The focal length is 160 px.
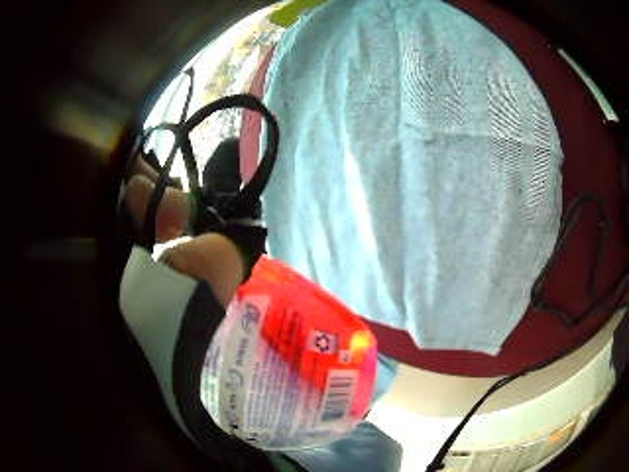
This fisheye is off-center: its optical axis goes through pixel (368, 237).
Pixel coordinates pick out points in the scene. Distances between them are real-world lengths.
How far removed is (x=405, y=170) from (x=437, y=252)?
0.083 m

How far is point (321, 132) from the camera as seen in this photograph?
0.490ft

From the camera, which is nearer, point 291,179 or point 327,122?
point 327,122

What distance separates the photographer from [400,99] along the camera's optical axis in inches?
4.17

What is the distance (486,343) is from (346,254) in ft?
0.740

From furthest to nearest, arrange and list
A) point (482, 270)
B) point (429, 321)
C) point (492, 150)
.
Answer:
point (429, 321), point (482, 270), point (492, 150)

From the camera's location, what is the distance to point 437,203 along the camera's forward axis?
5.17 inches

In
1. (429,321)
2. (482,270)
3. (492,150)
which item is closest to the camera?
(492,150)

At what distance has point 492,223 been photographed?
0.110m

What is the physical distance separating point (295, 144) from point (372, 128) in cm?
11.0

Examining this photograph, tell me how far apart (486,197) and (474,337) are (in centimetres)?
17.1

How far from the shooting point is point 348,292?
23.7 cm

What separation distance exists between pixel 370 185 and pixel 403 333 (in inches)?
9.55

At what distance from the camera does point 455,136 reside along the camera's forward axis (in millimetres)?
102

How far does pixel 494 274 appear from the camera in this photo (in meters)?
0.120

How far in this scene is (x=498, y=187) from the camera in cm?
9.8

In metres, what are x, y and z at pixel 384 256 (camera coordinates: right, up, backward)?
(0.017, -0.021, -0.178)

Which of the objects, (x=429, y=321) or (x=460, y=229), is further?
(x=429, y=321)

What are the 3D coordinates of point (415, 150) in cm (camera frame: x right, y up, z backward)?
(4.0, 7.5, -12.2)

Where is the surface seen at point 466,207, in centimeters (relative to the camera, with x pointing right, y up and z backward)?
(8.3, 2.6, -11.9)

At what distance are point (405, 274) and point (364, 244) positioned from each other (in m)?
0.058

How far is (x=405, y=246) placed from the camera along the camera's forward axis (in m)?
0.161

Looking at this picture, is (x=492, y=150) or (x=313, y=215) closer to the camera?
(x=492, y=150)
